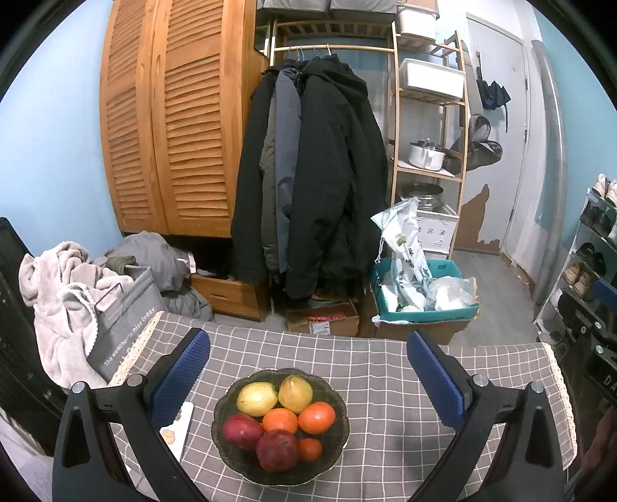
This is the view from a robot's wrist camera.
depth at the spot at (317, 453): 11.3 in
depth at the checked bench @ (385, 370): 17.3 in
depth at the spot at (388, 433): 12.7 in
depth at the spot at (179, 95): 22.5 in
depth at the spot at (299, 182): 24.0 in
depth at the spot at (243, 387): 15.2 in
